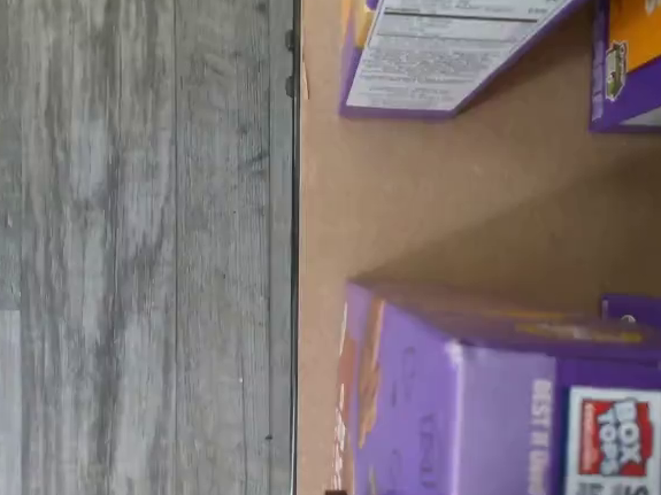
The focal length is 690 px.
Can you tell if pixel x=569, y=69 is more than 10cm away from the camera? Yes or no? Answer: yes
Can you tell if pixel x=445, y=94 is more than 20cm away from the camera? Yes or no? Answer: yes
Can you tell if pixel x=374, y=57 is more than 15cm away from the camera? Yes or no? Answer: yes
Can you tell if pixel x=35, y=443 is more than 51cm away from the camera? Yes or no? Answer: no
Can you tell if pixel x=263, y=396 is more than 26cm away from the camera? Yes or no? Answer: yes
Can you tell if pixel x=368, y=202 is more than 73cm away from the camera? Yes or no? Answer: no
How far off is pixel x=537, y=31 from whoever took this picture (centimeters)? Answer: 17.2
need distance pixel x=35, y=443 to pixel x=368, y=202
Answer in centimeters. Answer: 21.0
